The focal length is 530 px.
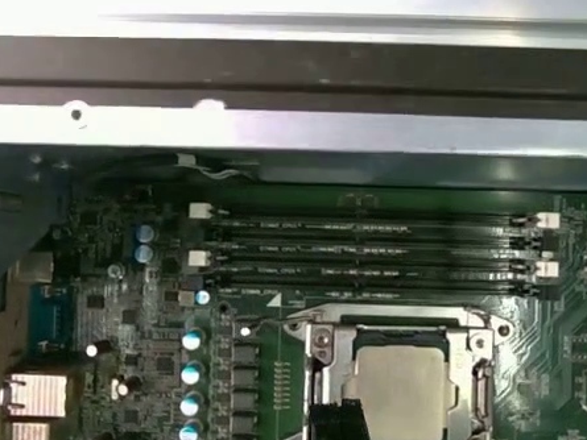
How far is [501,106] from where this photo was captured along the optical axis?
87 mm

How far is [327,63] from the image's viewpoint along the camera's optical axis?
87mm

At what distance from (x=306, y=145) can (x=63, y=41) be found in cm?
4.5

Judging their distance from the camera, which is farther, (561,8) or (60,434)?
(561,8)

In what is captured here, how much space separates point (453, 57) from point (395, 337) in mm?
164

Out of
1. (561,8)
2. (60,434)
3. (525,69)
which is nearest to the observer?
(525,69)

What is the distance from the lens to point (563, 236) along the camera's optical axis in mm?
232

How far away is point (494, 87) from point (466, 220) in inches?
6.06

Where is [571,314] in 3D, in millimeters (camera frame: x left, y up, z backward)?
(-125, -43, -232)

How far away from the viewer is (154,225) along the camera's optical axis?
0.239 meters

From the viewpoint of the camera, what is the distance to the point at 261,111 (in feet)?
0.291

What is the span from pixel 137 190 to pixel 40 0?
0.119 m

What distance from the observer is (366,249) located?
9.21 inches

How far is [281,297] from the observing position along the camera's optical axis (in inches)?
9.28

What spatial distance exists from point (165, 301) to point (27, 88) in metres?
0.159

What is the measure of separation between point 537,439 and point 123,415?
18.7 centimetres

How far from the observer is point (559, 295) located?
0.761 feet

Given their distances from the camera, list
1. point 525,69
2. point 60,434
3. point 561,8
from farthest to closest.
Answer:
1. point 561,8
2. point 60,434
3. point 525,69

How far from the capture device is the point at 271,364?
235mm

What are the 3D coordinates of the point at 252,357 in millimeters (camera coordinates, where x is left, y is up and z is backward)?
(18, -60, -229)

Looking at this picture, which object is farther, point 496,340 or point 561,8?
point 561,8

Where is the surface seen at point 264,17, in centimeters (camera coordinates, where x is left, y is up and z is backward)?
(1.5, 10.3, -26.5)

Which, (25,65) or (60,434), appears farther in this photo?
(60,434)
